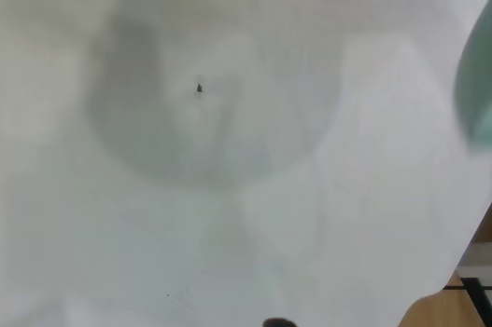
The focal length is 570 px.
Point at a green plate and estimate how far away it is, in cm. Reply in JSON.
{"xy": [477, 84], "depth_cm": 54.2}
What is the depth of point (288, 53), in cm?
38.1
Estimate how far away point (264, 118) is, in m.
0.365
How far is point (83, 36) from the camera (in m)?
0.290
